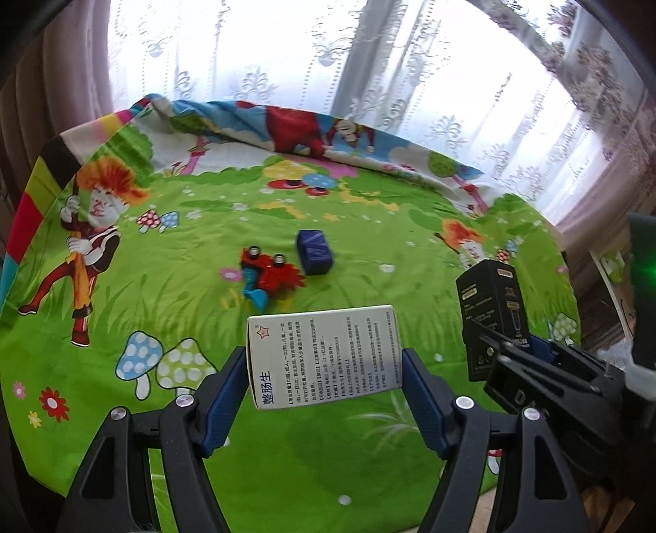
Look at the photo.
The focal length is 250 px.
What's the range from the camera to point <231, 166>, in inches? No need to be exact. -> It's about 14 in away.
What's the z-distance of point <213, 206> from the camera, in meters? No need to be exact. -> It's about 0.30 m away.
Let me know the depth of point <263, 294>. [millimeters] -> It's about 229 mm away.
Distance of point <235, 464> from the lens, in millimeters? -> Estimated at 153 mm.
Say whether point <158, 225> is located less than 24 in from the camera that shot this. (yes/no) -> yes
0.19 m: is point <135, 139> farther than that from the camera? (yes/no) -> yes
